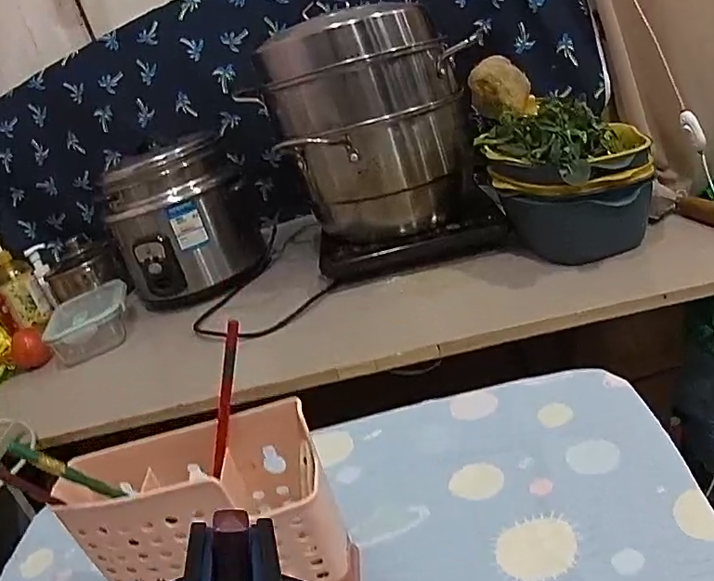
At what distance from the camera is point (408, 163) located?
0.759 metres

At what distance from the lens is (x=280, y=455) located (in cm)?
38.3

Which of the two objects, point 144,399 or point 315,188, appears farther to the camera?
point 315,188

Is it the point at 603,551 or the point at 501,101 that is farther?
the point at 501,101

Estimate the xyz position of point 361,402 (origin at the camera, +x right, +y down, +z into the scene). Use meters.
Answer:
(0.007, 0.131, 0.677)

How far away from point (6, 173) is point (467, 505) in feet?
3.891

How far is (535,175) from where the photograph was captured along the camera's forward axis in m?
0.662

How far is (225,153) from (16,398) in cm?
53.6

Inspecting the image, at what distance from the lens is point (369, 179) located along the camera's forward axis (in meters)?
0.766

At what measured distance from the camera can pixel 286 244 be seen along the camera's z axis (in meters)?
1.108

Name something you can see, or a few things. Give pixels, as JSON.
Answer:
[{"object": "pink slotted utensil holder", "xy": [201, 508]}]

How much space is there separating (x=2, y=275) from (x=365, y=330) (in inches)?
30.70

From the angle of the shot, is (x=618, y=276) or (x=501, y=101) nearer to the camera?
(x=618, y=276)

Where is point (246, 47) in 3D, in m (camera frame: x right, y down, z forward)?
(-0.188, -0.473, 1.030)

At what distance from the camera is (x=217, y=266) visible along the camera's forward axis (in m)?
0.914

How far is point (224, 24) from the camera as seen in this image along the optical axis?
3.305 feet

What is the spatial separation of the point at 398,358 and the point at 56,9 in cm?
109.2

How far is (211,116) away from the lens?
1.088m
